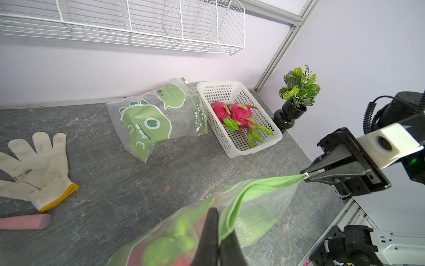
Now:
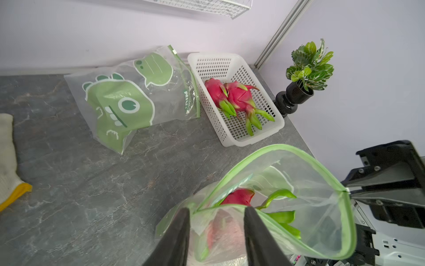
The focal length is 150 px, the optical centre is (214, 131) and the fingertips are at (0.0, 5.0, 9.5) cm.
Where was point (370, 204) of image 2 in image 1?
[332, 183]
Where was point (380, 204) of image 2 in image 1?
[339, 182]
